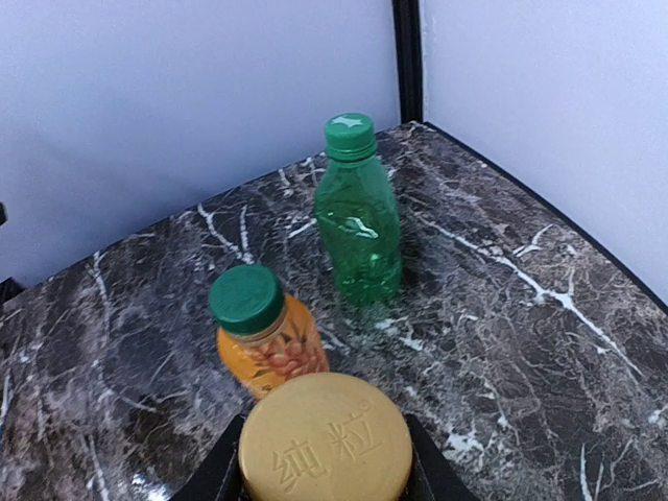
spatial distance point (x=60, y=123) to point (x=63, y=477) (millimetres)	393
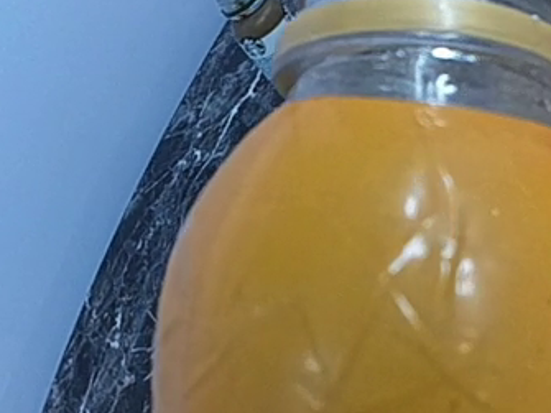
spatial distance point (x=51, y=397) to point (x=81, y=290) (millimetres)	147
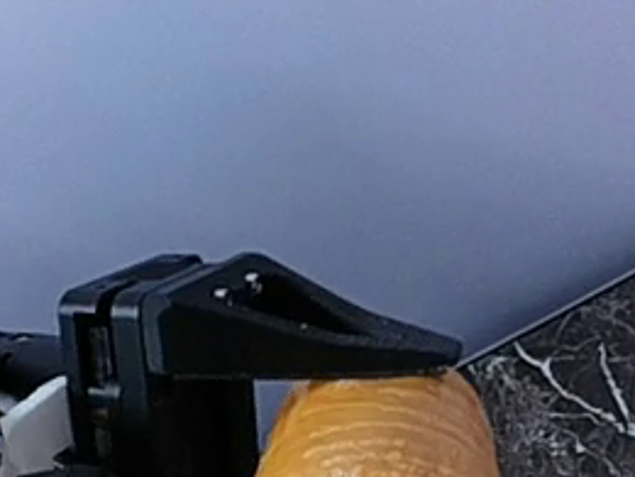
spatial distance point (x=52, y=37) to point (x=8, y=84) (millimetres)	42
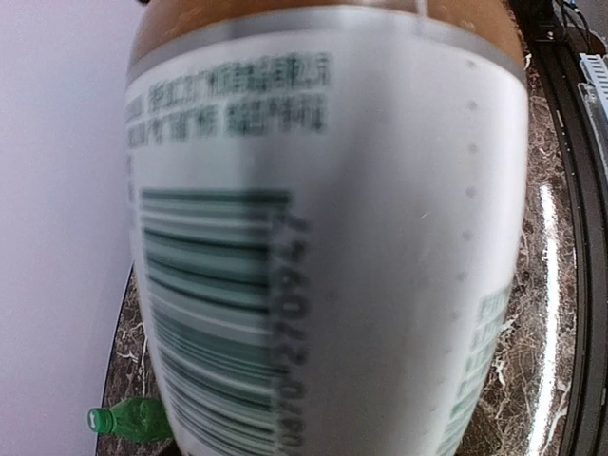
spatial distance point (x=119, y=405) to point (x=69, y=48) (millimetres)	620
